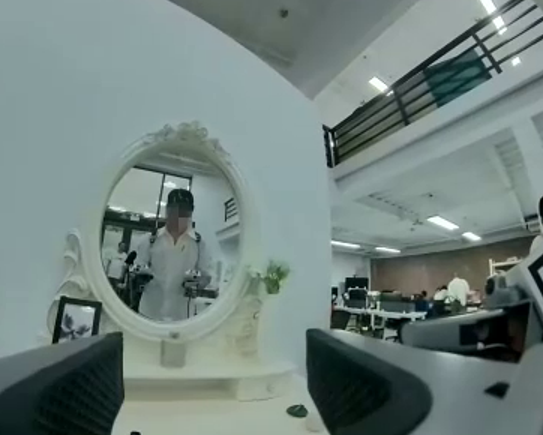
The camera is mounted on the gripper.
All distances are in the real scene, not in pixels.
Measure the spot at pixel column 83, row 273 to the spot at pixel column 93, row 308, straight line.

about 4.0 in

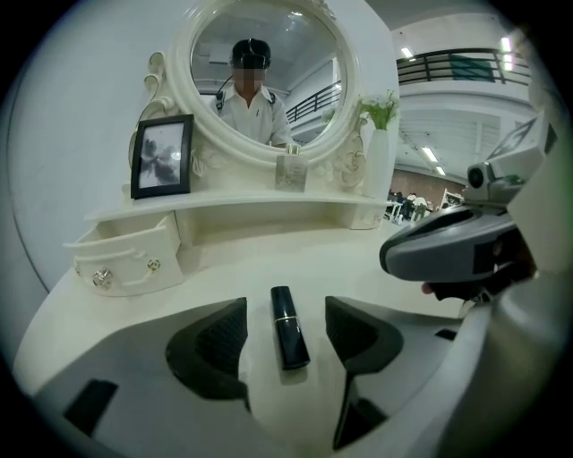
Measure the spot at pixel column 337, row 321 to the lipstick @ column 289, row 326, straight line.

about 2.4 in

